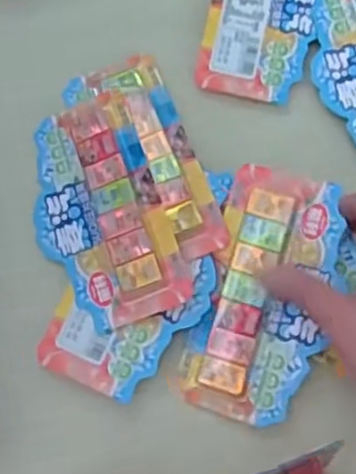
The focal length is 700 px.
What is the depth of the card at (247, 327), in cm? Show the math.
Opposite edges: (307, 179), (238, 421)
Physical size ≈ 14.7 cm
Size in pixels = √((307 - 238)² + (421 - 179)²) = 252 px
Depth = focal length × physical size / size in pixels = 700 × 14.7 / 252 = 40.8 cm
